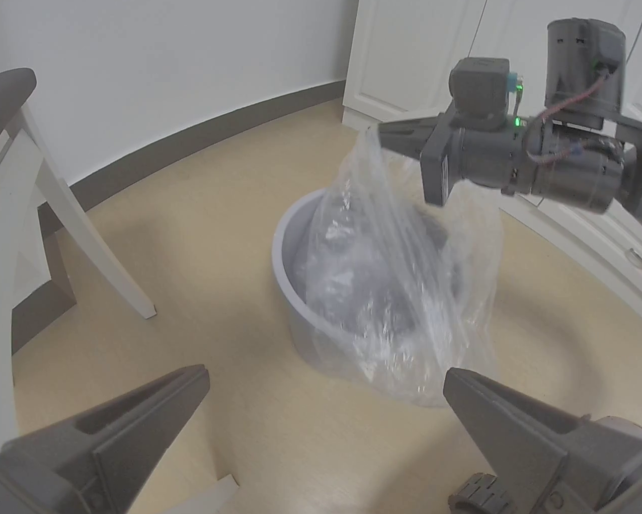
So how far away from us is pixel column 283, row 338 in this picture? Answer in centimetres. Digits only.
45.8
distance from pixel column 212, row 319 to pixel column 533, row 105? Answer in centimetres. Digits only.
95.6
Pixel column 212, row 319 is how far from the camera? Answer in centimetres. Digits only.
46.3
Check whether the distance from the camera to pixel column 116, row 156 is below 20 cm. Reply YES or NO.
NO
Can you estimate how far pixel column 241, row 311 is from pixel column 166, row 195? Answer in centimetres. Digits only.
42.6
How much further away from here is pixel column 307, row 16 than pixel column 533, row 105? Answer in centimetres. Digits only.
22.1
